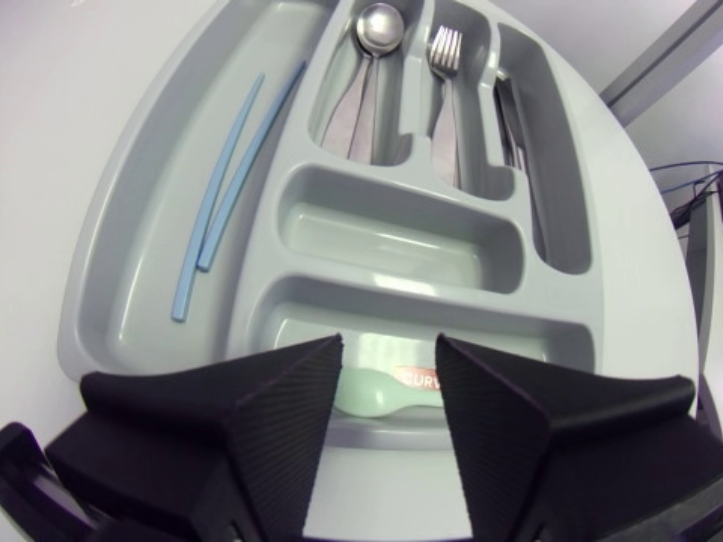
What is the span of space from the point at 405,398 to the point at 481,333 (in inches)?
2.41

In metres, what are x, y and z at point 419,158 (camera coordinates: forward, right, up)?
(0.165, 0.029, 0.057)

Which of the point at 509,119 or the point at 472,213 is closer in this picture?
the point at 472,213

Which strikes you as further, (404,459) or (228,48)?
(228,48)

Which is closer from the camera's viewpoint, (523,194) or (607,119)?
(523,194)

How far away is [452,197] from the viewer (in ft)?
0.533

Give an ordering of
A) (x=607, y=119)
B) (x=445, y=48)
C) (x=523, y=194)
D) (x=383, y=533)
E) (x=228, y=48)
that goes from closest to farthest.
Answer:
1. (x=383, y=533)
2. (x=523, y=194)
3. (x=228, y=48)
4. (x=445, y=48)
5. (x=607, y=119)

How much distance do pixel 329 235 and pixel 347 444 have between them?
103mm

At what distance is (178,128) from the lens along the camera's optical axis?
171mm

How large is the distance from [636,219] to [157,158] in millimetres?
443

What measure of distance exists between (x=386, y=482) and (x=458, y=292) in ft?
0.344

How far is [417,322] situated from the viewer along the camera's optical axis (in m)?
0.174

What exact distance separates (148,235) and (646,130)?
994 mm

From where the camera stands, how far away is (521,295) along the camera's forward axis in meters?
0.161

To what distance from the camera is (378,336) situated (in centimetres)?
17.2

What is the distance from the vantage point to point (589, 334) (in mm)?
169

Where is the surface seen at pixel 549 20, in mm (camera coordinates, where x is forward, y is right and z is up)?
(452, 350, 483)

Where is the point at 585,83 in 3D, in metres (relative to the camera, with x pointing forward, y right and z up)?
(0.379, 0.334, 0.284)

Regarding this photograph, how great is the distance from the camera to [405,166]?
161 millimetres

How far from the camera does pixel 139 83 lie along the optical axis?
18.9cm

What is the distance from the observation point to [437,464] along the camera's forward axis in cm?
16.1

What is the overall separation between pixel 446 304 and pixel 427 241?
48mm

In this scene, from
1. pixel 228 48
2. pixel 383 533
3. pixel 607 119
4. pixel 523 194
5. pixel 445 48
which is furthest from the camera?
pixel 607 119
